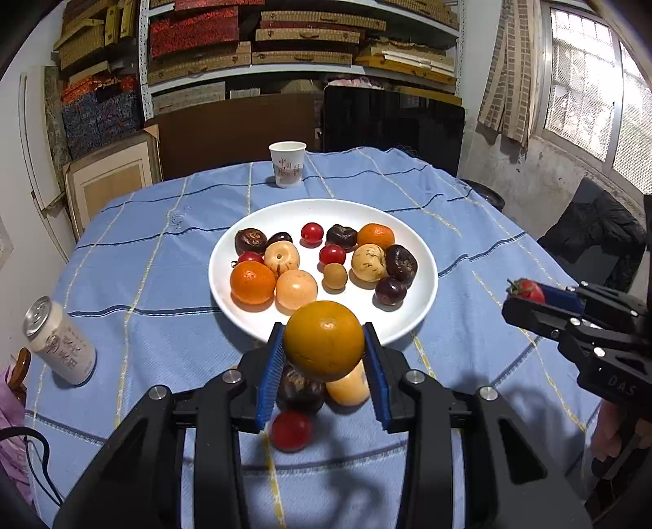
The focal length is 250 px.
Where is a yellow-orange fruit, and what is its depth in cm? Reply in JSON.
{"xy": [324, 340], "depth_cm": 9.5}
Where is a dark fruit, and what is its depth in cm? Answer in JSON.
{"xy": [300, 389], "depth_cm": 17.8}
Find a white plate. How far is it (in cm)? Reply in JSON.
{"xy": [245, 309], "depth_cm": 23.8}
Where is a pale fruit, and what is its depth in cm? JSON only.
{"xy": [351, 389], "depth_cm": 17.1}
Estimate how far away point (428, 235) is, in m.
0.374
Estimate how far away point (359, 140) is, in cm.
121.1
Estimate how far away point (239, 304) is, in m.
0.238
